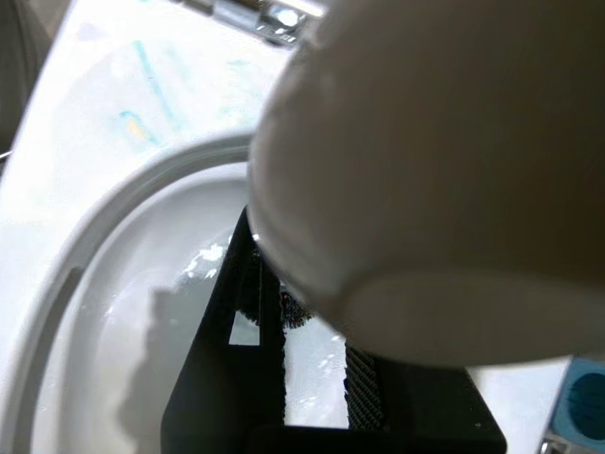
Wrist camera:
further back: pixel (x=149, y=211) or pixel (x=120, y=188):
pixel (x=149, y=211)
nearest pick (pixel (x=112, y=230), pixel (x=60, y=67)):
pixel (x=60, y=67)
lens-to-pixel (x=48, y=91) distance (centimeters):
27.3
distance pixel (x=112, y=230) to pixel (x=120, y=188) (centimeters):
5.3
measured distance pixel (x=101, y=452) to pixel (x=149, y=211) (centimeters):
19.1
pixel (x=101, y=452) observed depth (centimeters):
34.1
